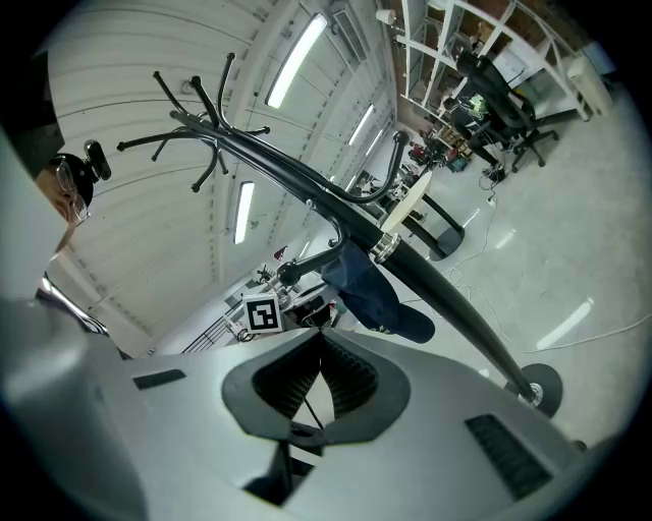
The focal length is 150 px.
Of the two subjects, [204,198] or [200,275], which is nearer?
[204,198]

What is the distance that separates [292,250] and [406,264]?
5787 millimetres

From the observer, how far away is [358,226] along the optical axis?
0.697 ft

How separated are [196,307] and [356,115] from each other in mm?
6385

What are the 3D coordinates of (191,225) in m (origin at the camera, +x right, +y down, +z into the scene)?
(-1.936, -0.446, 1.835)

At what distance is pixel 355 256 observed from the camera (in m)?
0.233

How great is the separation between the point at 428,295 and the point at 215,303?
9657mm

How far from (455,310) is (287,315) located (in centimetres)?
28.6

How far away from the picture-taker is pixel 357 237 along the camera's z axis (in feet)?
0.725

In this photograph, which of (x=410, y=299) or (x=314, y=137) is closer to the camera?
(x=410, y=299)

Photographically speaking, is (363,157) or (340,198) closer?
(340,198)

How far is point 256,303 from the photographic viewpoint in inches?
10.02

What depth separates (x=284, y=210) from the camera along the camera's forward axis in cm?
390.3

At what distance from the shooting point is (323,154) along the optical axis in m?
3.696

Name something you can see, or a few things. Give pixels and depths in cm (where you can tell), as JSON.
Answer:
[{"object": "slanting pole", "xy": [448, 296], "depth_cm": 19.5}, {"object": "cap", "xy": [372, 290]}]

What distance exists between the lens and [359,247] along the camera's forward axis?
23.2 cm

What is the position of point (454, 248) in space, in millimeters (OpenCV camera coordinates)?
(1467, -77, 1407)

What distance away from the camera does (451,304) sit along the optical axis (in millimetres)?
195
